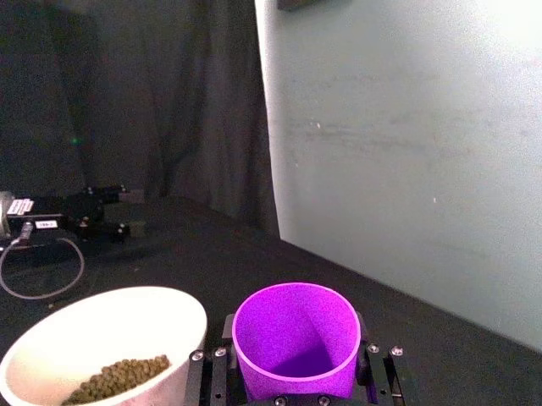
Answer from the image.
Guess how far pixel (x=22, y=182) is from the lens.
0.759 m.
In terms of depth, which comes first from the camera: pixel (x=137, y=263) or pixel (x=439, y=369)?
Pixel (x=439, y=369).
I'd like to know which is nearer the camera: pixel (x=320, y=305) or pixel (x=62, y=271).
Pixel (x=320, y=305).
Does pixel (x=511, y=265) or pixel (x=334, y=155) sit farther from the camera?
Pixel (x=334, y=155).
